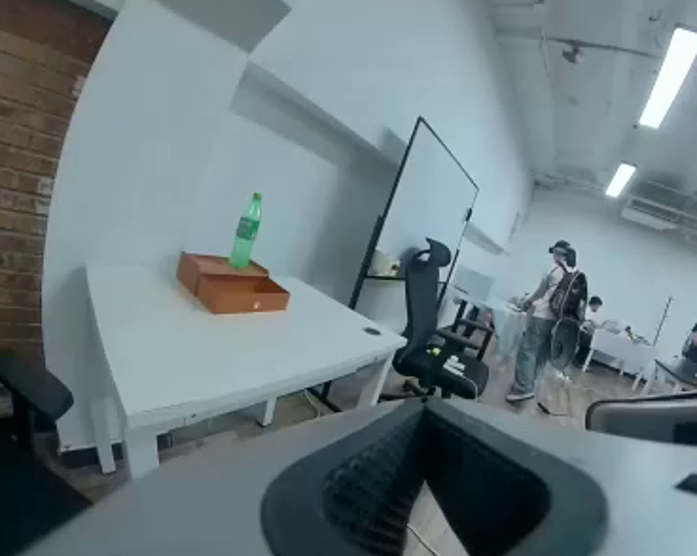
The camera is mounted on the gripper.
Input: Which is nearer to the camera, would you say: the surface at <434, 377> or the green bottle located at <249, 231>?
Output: the green bottle located at <249, 231>
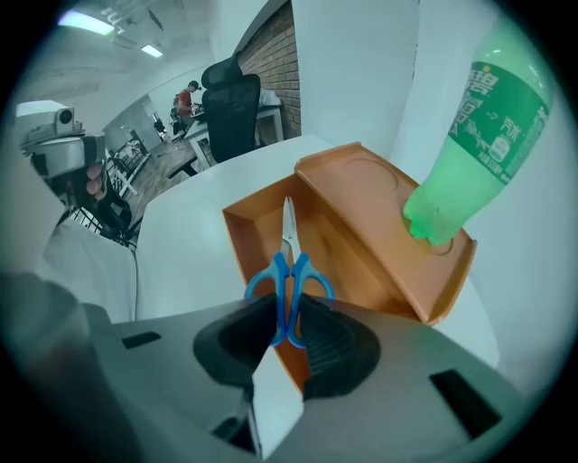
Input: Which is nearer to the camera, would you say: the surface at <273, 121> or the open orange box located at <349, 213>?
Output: the open orange box located at <349, 213>
